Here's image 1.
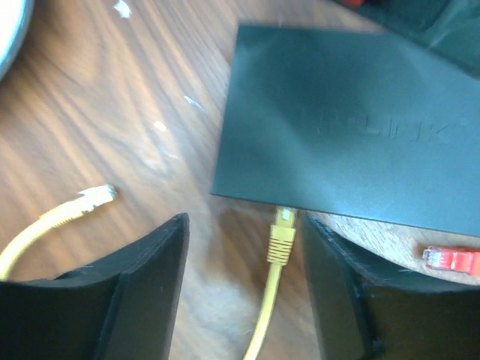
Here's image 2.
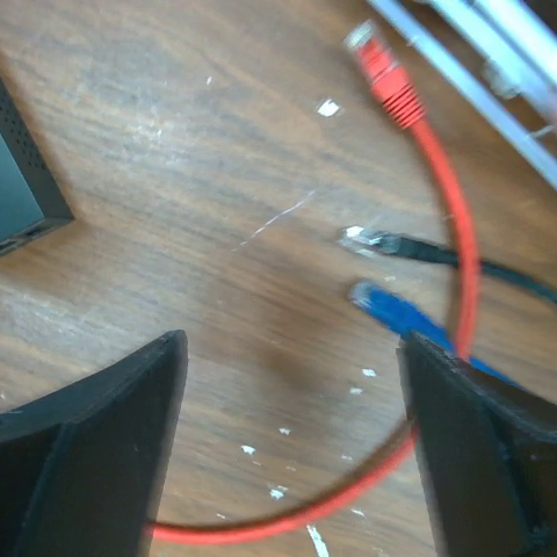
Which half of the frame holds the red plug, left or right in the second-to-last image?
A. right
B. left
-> A
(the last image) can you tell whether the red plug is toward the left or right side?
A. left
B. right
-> B
